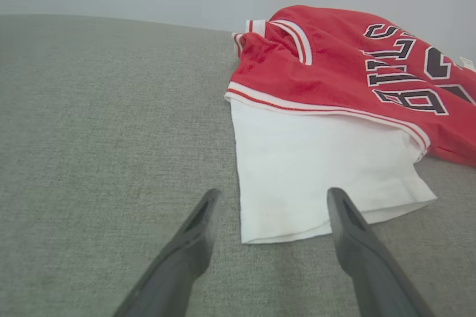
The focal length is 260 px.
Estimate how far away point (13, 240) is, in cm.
12.3
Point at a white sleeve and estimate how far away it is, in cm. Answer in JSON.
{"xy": [315, 162], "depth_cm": 17.6}
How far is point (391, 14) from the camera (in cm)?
53.8
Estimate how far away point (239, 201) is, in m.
0.16
